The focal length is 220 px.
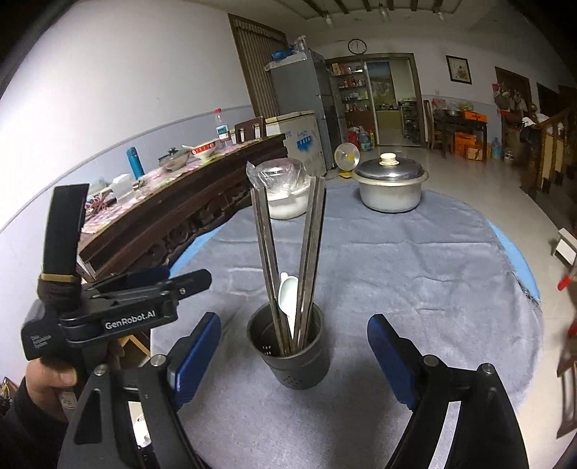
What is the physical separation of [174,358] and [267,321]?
0.187 meters

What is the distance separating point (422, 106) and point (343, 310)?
472.9 cm

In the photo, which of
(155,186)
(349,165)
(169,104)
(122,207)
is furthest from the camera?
(349,165)

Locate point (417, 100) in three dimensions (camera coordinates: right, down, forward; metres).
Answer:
(2.459, -3.024, 3.054)

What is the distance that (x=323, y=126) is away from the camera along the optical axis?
2612 mm

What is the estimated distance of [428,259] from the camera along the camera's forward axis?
0.384m

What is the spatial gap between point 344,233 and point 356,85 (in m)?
4.672

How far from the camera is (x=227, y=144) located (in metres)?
1.034

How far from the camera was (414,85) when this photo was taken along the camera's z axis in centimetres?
288.4

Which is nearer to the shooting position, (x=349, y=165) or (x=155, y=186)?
(x=155, y=186)

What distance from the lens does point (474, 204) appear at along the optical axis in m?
1.612

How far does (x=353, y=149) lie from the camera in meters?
2.470

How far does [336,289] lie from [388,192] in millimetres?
300

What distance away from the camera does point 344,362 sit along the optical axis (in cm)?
27.1

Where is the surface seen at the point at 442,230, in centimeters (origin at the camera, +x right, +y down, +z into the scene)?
(36.2, -5.8, 44.4)

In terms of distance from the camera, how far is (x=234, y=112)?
202.4cm

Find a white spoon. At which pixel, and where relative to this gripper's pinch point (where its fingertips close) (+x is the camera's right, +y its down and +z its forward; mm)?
(288, 295), offset (-5, 8, 109)

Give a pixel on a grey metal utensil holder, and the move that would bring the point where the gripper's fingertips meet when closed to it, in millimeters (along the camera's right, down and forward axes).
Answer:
[295, 358], offset (2, 63, 67)

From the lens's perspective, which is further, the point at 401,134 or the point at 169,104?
the point at 401,134
